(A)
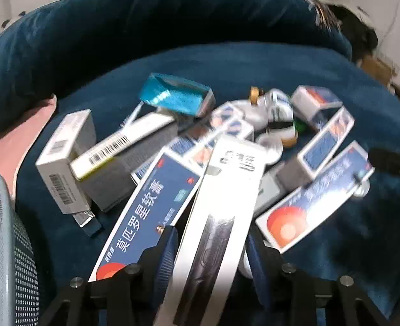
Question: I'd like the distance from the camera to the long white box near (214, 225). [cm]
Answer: Approximately 11.5 cm.

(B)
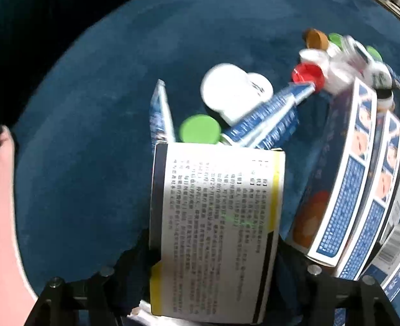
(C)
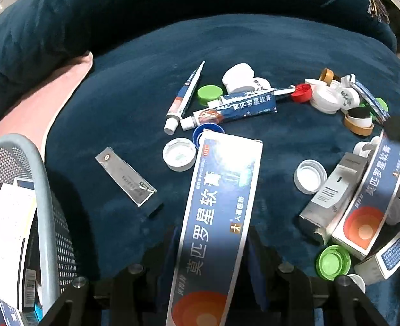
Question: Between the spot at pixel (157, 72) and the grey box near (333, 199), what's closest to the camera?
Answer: The grey box near (333, 199).

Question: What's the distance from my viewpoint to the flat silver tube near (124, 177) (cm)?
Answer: Approximately 15.9 cm.

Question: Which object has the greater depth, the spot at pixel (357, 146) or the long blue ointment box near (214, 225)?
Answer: The spot at pixel (357, 146).

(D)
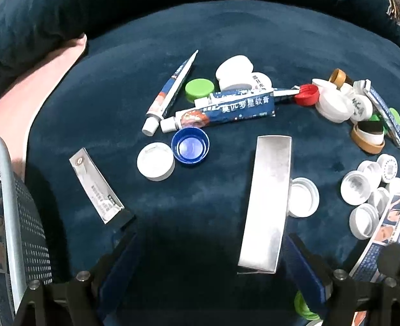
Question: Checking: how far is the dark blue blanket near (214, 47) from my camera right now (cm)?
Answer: Approximately 25.4 cm.

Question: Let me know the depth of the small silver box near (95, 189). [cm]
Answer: Approximately 13.6 cm.

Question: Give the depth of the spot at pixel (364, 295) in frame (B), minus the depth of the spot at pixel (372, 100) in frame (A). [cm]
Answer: -29.2 cm.

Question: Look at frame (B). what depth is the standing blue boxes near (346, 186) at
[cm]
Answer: Approximately 8.9 cm.

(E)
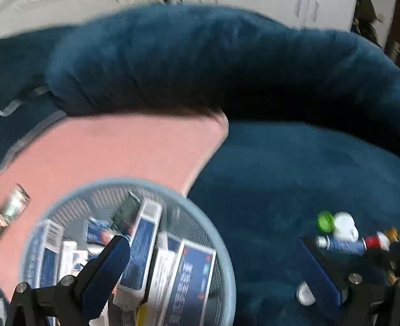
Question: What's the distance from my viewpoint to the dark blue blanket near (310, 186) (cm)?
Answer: Approximately 34.6 cm.

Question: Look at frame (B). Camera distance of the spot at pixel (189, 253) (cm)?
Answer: Approximately 8.8 cm.

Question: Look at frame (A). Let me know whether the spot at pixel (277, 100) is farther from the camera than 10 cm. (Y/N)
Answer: Y.

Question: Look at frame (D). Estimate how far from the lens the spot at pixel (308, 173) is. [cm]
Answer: Approximately 15.2 cm.

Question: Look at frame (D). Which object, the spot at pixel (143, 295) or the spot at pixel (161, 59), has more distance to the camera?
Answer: The spot at pixel (161, 59).

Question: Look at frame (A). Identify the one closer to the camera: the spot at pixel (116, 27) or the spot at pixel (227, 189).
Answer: The spot at pixel (227, 189).

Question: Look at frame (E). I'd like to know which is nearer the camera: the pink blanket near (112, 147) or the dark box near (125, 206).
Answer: The dark box.

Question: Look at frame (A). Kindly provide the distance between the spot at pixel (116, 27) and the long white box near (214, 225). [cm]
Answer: Approximately 49.9 cm.

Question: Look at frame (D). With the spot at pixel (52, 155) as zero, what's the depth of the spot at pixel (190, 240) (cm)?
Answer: Approximately -4.1 cm.

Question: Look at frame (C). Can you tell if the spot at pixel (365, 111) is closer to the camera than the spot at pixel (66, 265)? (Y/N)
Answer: N.

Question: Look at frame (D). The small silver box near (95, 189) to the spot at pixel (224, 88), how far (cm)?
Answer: Approximately 14.2 cm.

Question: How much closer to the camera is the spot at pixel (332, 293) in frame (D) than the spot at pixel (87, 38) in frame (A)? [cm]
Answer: 29.1 cm.

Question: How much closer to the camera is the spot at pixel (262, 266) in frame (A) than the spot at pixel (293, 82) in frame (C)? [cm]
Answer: 16.7 cm.

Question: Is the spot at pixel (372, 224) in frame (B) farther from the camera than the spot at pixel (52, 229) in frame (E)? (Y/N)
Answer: N.

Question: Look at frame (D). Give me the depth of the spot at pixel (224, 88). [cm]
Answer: Approximately 17.7 cm.

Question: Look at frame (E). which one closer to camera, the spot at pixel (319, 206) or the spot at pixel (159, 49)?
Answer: The spot at pixel (319, 206).

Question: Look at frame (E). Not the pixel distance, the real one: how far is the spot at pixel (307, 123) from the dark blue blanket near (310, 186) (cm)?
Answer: Approximately 25.0 cm.

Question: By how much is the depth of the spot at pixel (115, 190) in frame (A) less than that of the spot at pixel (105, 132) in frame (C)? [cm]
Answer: 4.7 cm.

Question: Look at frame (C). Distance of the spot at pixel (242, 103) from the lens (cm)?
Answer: Approximately 18.9 cm.

